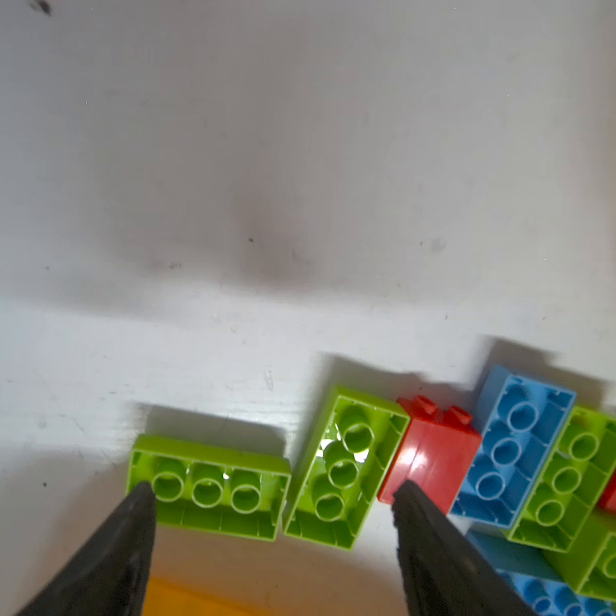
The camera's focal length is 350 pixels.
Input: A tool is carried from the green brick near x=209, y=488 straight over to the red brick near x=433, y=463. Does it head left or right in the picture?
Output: right
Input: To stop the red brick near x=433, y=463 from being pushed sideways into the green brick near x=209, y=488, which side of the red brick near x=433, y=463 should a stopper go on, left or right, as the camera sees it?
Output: left
